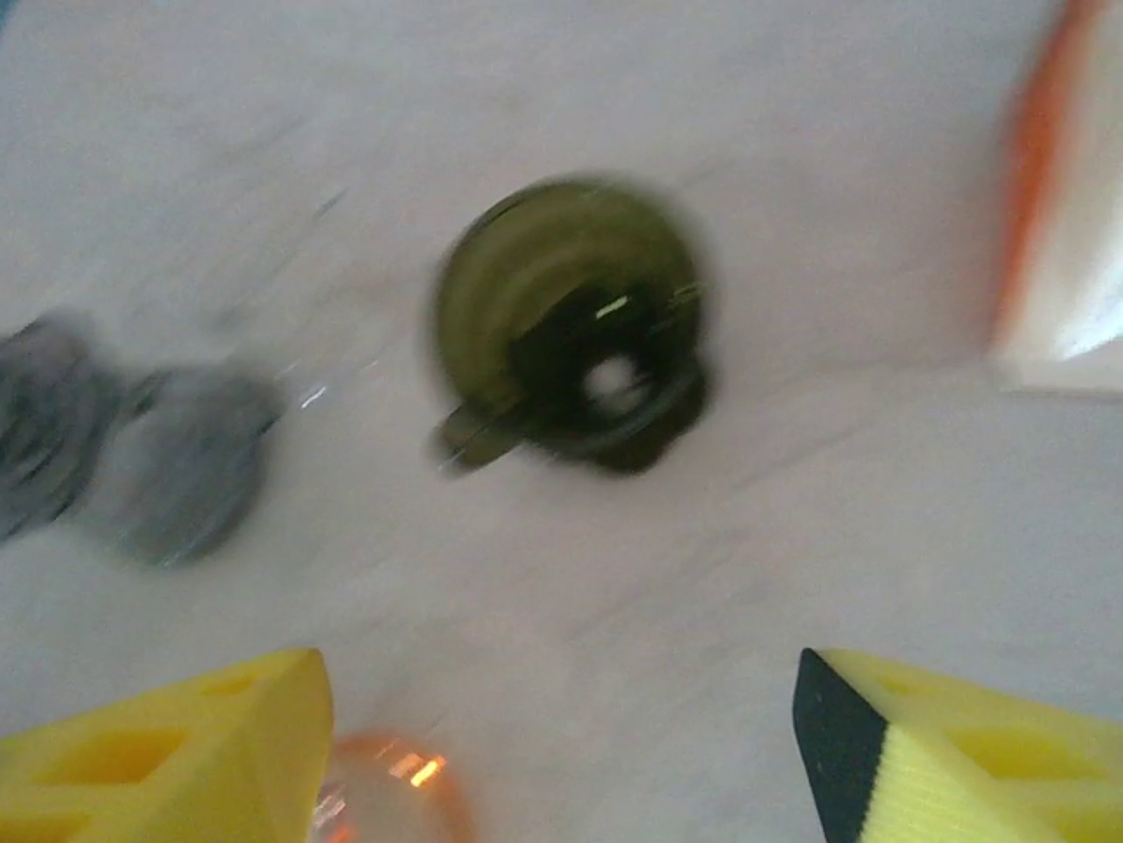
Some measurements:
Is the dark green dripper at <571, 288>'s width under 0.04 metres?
no
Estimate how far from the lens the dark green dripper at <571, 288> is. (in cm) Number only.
29.0
